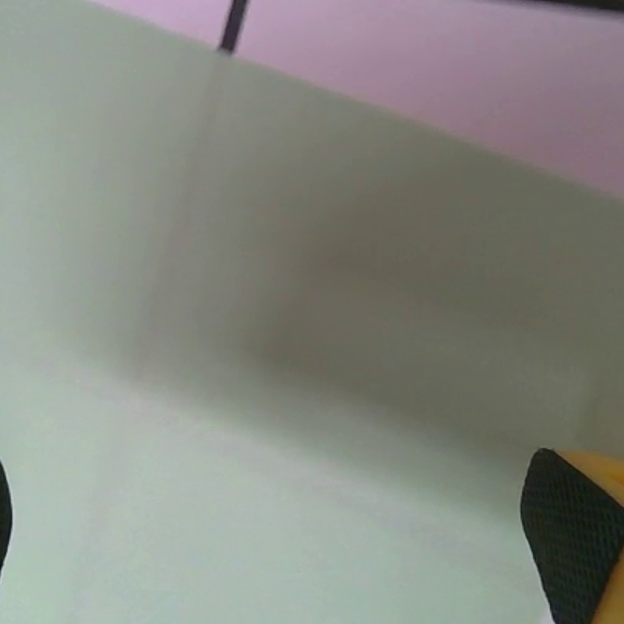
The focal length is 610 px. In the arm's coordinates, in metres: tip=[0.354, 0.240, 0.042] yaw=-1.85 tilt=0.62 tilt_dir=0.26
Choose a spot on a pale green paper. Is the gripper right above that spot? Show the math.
Pale green paper: at (264, 332)
Where the gripper would land: (318, 443)
Error right in the picture ≈ -0.010 m
Error up in the picture ≈ 0.022 m
Picture right, in the arm's axes = (cos(yaw), sin(yaw)) = (cos(-1.85), sin(-1.85)) = (-0.276, -0.961)
Picture up, in the arm's axes = (-sin(yaw), cos(yaw)) = (0.961, -0.276)
Move = error right × picture right + error up × picture up = -0.010 × (-0.276, -0.961) + 0.022 × (0.961, -0.276) = (0.024, 0.004) m
New position = tip + move = (0.354, 0.240) + (0.024, 0.004) = (0.378, 0.244) m
Distance to move = √(0.024² + 0.004²) = 0.024 m
Lined up (within 0.02 m)? 0.024 ≥ 0.02, so no
